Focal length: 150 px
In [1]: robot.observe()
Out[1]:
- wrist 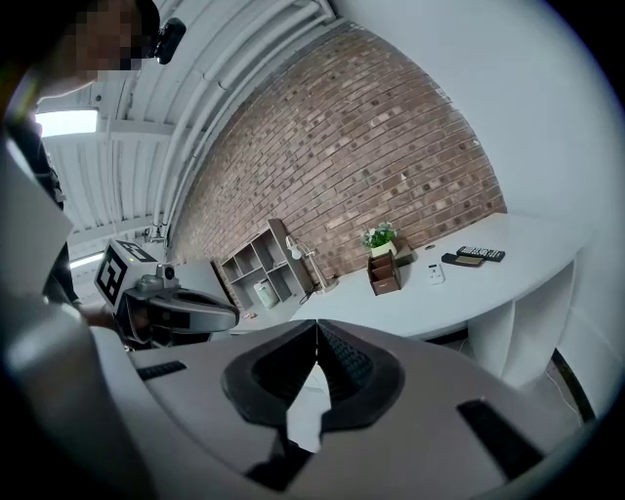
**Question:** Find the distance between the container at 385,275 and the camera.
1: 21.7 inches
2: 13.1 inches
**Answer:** 1

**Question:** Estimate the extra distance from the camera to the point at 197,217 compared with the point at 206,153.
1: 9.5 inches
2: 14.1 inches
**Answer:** 2

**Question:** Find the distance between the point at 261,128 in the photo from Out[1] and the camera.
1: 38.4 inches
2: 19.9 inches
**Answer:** 1

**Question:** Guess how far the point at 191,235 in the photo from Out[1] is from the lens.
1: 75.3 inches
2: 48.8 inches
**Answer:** 1

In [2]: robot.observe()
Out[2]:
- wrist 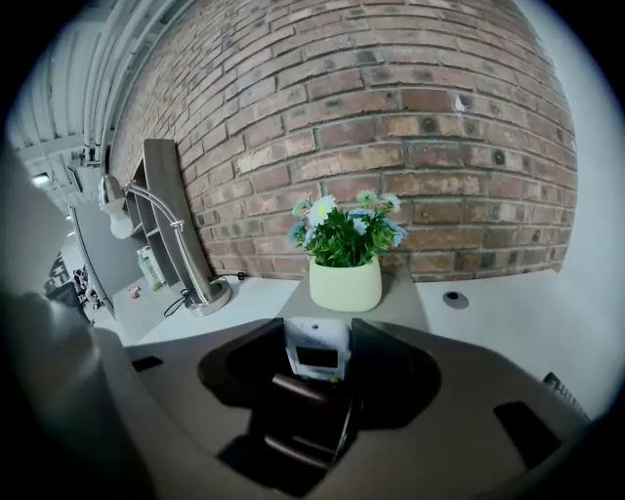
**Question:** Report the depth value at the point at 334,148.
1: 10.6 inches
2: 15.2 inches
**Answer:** 1

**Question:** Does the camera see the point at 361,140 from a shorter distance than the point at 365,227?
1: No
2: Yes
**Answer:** 1

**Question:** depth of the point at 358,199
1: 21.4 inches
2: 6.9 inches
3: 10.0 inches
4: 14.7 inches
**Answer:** 3

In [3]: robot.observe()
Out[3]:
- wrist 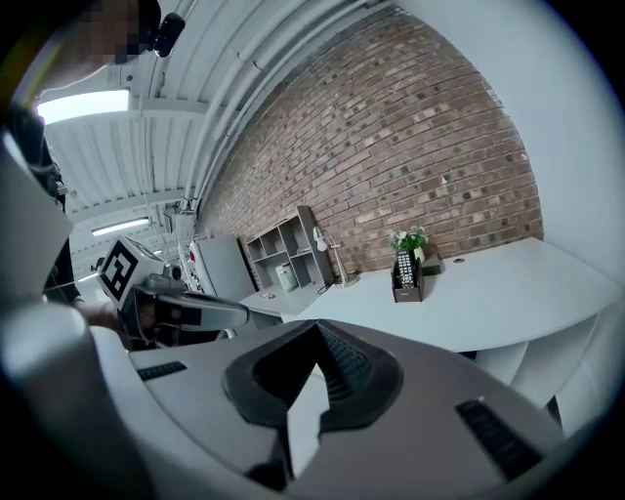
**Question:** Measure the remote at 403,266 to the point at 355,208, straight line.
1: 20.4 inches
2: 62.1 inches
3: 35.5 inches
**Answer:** 1

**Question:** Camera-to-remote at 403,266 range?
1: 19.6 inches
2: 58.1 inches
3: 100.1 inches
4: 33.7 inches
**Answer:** 1

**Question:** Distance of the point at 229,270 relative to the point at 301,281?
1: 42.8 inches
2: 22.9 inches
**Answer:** 1

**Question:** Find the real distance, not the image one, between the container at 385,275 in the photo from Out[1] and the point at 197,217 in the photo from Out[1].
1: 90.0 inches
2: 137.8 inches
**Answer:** 1

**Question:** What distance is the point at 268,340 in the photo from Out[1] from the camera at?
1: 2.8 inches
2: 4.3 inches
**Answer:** 1

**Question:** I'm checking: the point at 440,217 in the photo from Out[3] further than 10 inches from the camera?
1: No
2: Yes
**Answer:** 2

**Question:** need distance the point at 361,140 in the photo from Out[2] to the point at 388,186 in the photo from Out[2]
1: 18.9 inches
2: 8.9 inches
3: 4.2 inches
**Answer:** 3

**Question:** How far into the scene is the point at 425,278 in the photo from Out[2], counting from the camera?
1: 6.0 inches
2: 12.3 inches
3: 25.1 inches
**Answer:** 2

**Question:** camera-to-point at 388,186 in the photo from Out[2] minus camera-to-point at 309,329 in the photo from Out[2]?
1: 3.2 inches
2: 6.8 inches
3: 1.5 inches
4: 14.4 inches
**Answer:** 2

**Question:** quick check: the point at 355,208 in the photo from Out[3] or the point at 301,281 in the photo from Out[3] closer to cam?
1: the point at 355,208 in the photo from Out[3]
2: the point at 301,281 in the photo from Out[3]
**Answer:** 1

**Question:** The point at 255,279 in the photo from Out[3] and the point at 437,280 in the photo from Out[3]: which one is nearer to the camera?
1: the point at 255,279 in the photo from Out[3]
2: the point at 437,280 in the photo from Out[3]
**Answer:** 2

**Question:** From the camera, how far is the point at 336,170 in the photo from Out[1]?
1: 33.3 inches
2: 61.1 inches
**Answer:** 1

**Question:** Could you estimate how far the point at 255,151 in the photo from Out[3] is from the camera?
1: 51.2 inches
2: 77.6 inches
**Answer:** 1

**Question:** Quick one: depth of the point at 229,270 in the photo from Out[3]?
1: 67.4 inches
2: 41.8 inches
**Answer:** 1

